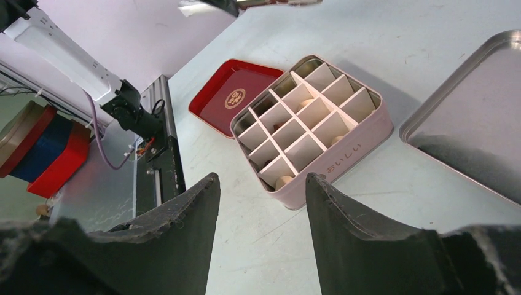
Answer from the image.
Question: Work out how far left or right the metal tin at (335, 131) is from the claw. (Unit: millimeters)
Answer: right by 97

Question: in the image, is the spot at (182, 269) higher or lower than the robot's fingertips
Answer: lower

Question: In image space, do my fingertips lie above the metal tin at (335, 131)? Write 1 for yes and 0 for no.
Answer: 0

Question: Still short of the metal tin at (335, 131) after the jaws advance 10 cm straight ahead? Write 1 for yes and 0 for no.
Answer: 1

